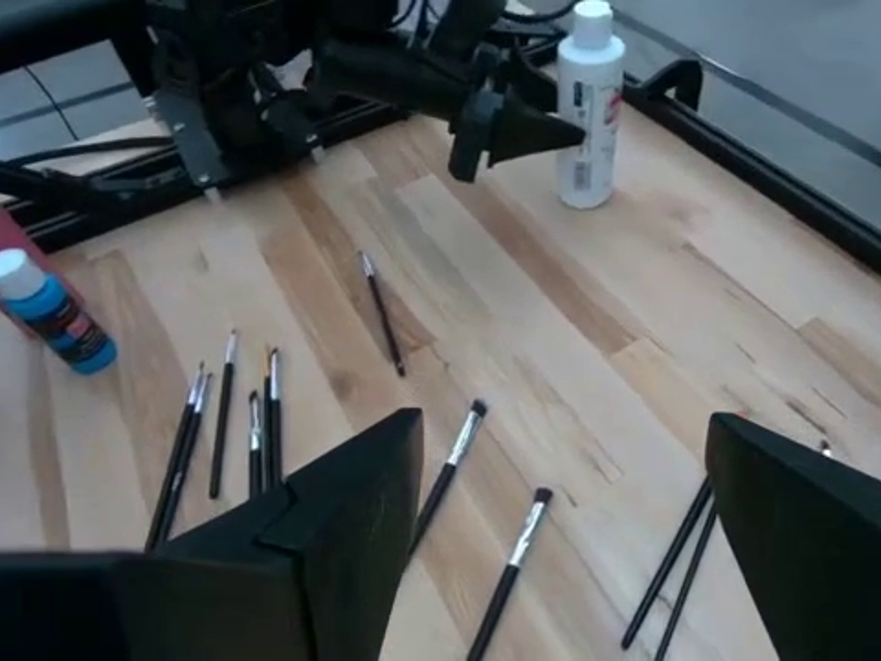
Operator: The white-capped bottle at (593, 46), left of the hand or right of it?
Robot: Right!
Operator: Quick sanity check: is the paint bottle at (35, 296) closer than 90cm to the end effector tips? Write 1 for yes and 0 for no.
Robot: 1
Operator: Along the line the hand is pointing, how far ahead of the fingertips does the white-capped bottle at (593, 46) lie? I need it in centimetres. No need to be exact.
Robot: 39cm along the approach axis.
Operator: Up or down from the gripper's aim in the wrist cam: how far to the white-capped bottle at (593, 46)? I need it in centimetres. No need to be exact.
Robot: 10cm up.
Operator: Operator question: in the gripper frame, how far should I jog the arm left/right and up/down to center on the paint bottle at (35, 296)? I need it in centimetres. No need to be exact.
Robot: Move 33cm left and 6cm down.
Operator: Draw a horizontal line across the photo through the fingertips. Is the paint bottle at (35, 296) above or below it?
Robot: In the photo, the paint bottle at (35, 296) is above the fingertips.
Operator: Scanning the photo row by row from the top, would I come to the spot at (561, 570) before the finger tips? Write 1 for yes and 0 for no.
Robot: 0.
